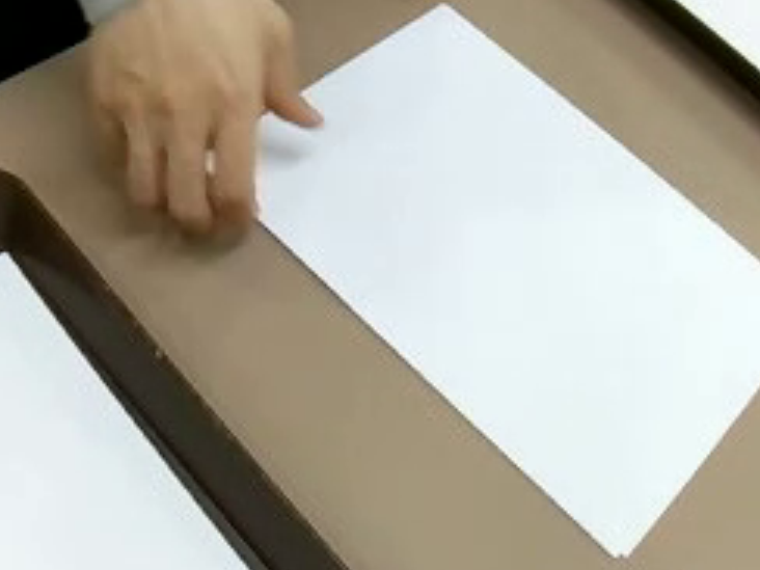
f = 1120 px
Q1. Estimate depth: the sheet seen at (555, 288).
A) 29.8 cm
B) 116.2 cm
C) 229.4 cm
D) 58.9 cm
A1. D)

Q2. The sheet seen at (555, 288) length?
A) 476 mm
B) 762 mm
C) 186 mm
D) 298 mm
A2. D)

